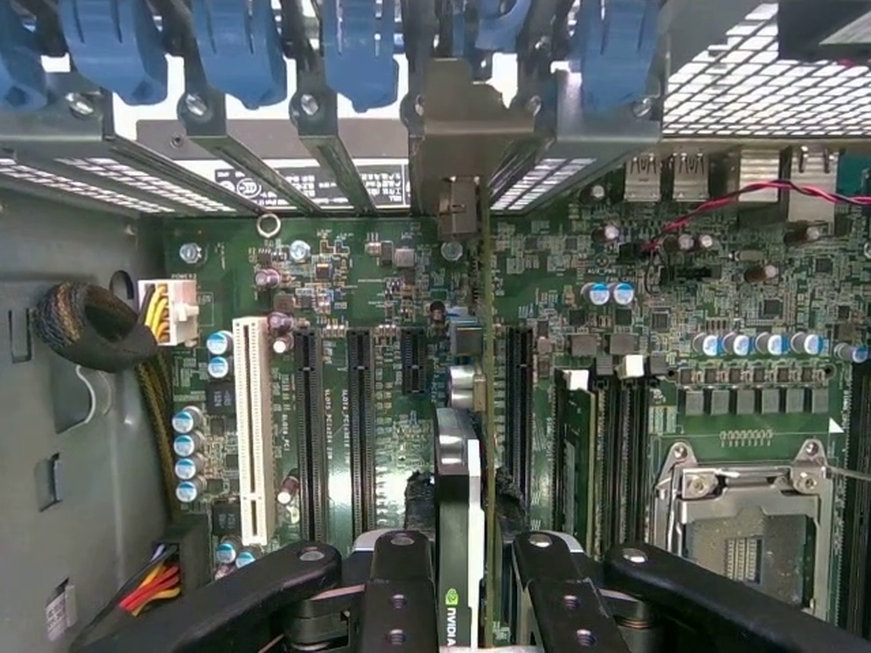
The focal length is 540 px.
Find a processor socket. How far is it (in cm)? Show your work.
Pixel: (751, 523)
Opposite edges: (651, 525), (832, 529)
Span in the image = √((832 - 651)² + (529 - 525)²) = 181 px
Real span ≈ 7.8 cm
Distance = focal length · real span / span in the image = 540 · 7.8 / 181 = 23.3 cm
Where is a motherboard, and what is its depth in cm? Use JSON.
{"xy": [682, 384], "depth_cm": 21.5}
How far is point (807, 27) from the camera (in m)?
0.076
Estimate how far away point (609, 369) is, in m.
0.196
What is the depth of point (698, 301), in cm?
21.3
